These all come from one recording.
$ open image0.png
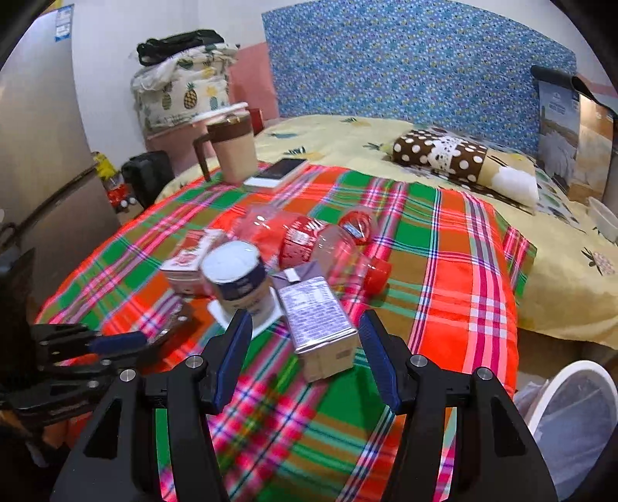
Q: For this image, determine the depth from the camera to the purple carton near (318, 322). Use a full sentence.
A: Relative to the camera, the purple carton near (318, 322) sits at a depth of 0.134 metres.
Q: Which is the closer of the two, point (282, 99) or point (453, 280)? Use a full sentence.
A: Point (282, 99) and point (453, 280) differ in depth, and the closer of them is point (453, 280).
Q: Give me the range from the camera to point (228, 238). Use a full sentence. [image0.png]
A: Measured from the camera, point (228, 238) is 0.259 metres away.
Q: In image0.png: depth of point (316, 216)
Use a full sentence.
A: The distance from the camera to point (316, 216) comes out to 0.310 metres.
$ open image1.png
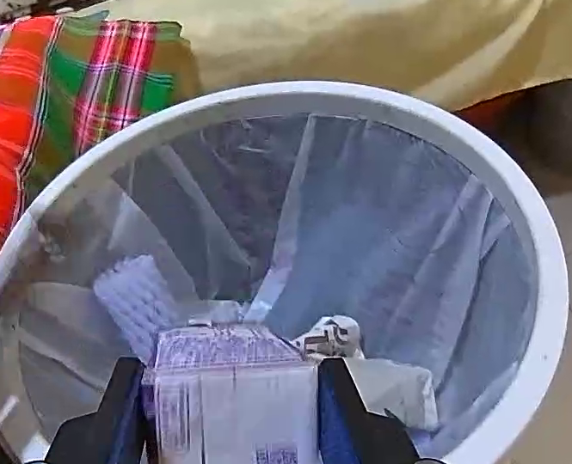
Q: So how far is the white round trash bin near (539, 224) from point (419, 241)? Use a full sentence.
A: The direct distance between the white round trash bin near (539, 224) and point (419, 241) works out to 0.093 metres.
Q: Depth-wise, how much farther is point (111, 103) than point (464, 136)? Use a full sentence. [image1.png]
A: From the camera, point (111, 103) is more distant than point (464, 136) by 0.240 metres.
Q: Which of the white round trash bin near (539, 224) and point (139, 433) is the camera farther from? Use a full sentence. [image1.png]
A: Of the two, the white round trash bin near (539, 224) and point (139, 433), the farther is the white round trash bin near (539, 224).
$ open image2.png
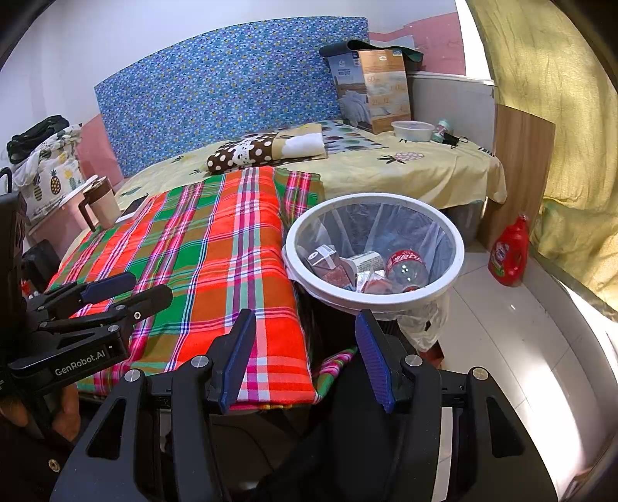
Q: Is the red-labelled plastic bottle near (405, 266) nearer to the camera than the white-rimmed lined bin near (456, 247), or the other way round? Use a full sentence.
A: Between the white-rimmed lined bin near (456, 247) and the red-labelled plastic bottle near (405, 266), the lens is nearest to the white-rimmed lined bin.
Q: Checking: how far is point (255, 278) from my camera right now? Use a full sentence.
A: Point (255, 278) appears at a camera distance of 0.264 metres.
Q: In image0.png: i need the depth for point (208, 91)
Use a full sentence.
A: The z-distance from the camera to point (208, 91) is 0.860 metres.
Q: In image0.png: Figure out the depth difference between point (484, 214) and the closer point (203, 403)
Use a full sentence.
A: The depth of point (484, 214) minus the depth of point (203, 403) comes out to 0.226 metres.
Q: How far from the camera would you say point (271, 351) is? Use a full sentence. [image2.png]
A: The depth of point (271, 351) is 0.191 metres.
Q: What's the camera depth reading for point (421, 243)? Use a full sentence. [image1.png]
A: Point (421, 243) appears at a camera distance of 0.281 metres.
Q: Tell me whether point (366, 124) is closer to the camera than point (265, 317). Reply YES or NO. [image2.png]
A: NO
